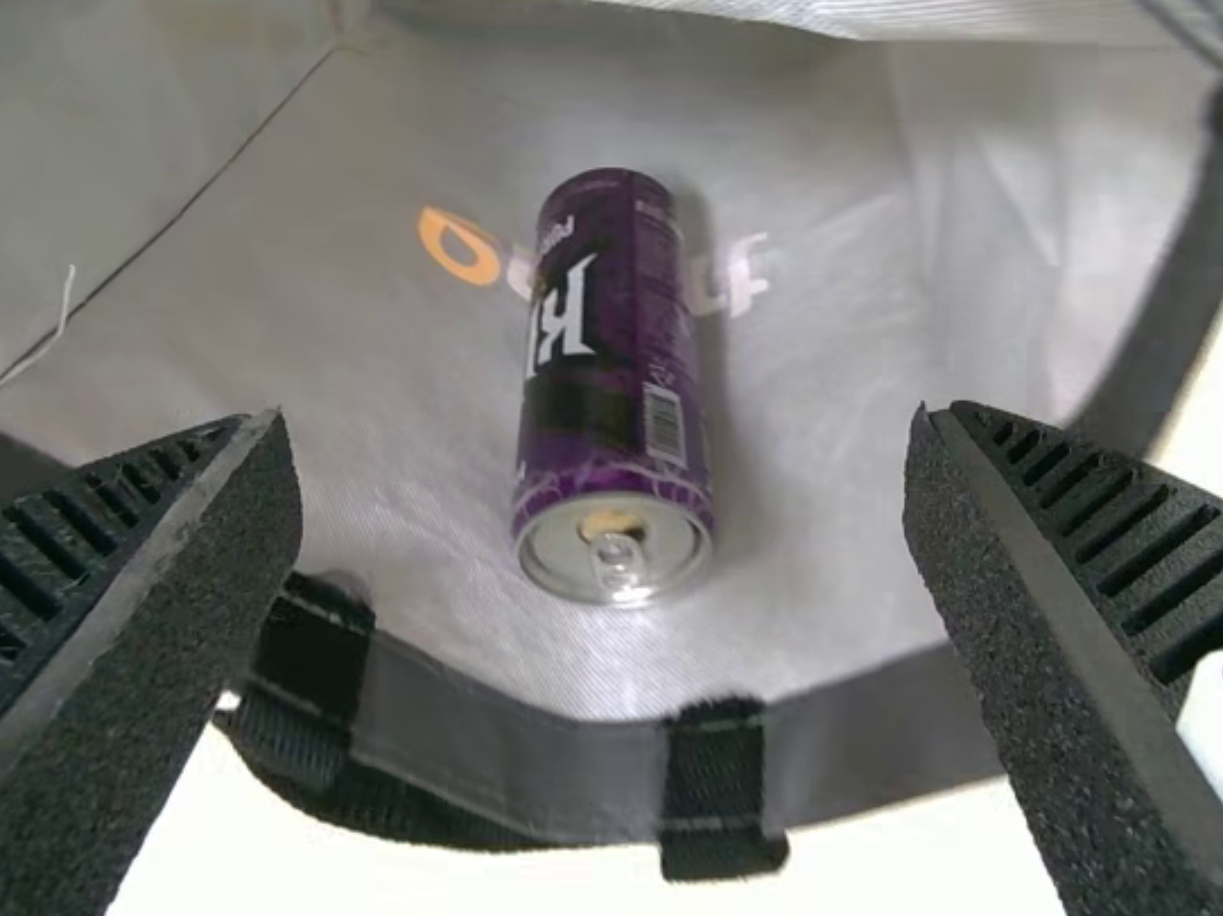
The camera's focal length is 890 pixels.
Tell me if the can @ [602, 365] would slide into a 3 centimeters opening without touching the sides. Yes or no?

no

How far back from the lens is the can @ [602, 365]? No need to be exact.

Maybe 27 centimeters.

